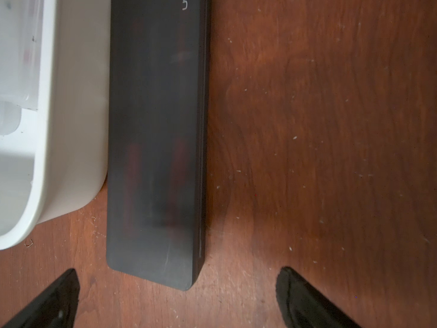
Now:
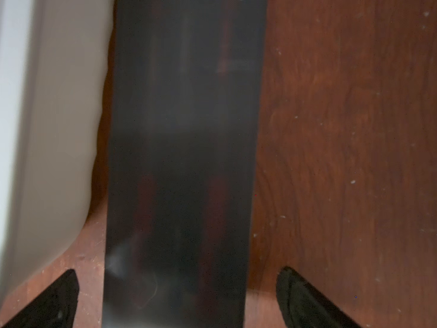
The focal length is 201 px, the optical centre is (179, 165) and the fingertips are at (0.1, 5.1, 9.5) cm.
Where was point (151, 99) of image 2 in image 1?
[133, 88]
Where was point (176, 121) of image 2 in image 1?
[150, 102]
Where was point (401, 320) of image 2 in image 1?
[345, 257]
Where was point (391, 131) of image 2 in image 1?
[326, 91]
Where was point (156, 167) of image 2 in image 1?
[139, 137]
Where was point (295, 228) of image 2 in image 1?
[249, 180]
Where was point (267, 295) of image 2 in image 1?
[229, 235]
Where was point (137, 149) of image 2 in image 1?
[126, 126]
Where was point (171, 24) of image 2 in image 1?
[145, 33]
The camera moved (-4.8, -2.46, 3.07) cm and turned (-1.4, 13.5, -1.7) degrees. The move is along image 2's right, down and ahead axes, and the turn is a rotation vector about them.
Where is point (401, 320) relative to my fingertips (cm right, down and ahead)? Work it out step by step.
Same point in image 1: (345, 257)
Lens distortion: small
Corrected for the turn = (345, 257) rotated by (1.4, -13.5, 1.7) degrees = (274, 242)
Parallax in x = 274 - 401 = -127 px
Pixels from centre = 274 - 179 = 95 px
Depth = (focal length * move right - pixels from centre * move ahead) / parallax = (201 * (-4.8) - 95 * 3.07) / (-127) = (-964.8 - 291.65) / (-127) = -1256.45 / (-127) = 9.9 cm
Right of the camera ≈ 11.0 cm
Down from the camera ≈ 7.1 cm
From the fingertips = (right, down, depth) - fingertips = (11.0, 7.1, 9.9) - (0.1, 5.1, 9.5) = (10.9, 2.0, 0.4) cm
Between the fingers? no
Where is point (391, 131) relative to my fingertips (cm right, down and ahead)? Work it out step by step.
Same point in image 1: (326, 91)
Lens distortion: small
Corrected for the turn = (326, 91) rotated by (1.4, -13.5, 1.7) degrees = (266, 98)
Parallax in x = 266 - 391 = -125 px
Pixels from centre = 266 - 179 = 87 px
Depth = (focal length * move right - pixels from centre * move ahead) / parallax = (201 * (-4.8) - 87 * 3.07) / (-125) = (-964.8 - 267.09) / (-125) = -1231.89 / (-125) = 9.9 cm
Right of the camera = (x - centre x) * depth / focal length = (391 - 179) * 9.9 / 201 = 10.4 cm
Down from the camera = (y - centre y) * depth / focal length = (131 - 165) * 9.9 / 201 = -1.7 cm
From the fingertips = (right, down, depth) - fingertips = (10.4, -1.7, 9.9) - (0.1, 5.1, 9.5) = (10.3, -6.8, 0.4) cm
Between the fingers? no
